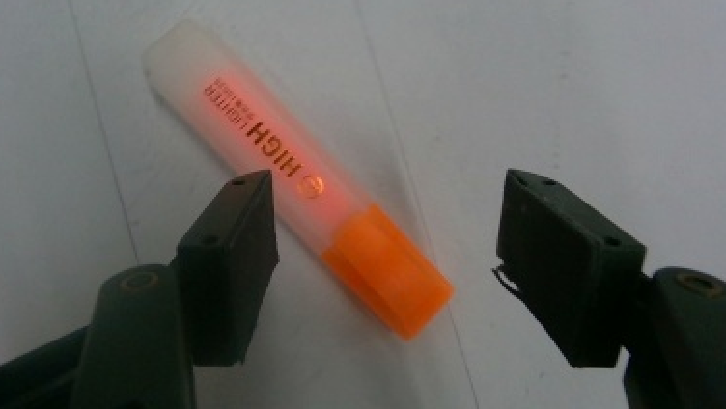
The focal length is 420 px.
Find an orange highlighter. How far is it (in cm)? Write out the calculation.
Position in the image: (201, 80)
Opposite edges: (161, 36), (428, 319)
Apparent span = √((428 − 161)² + (319 − 36)²) = 389 px
Physical span ≈ 12.6 cm
Depth = focal length × physical span / apparent span = 420 × 12.6 / 389 = 13.6 cm
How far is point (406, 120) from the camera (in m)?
0.151
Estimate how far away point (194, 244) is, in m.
0.068
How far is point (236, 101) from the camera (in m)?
0.129
